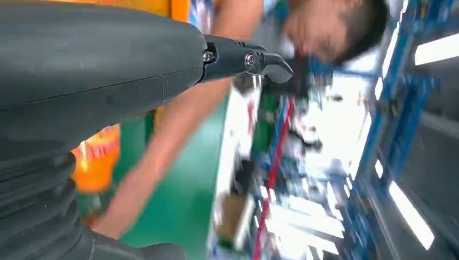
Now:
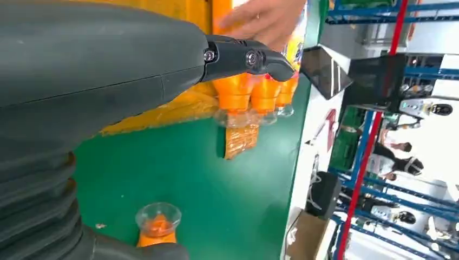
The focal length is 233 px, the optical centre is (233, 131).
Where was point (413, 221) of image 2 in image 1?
[317, 188]
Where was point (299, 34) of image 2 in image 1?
hidden
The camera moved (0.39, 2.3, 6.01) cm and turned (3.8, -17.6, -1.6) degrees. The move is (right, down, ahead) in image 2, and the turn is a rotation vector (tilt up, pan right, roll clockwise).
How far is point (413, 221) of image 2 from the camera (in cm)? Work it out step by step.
Same point in image 1: (317, 188)
Lens distortion: small
With the camera's turn undone = (317, 188) rotated by (-3.8, 17.6, 1.6) degrees = (412, 221)
Shift in x = 412 - 413 = -1 px, too small to triangulate
Depth by eye ≈ 261.1 cm
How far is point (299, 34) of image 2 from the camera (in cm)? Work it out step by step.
Same point in image 1: hidden, so can't triangulate
Depth by eye ≈ 42.4 cm
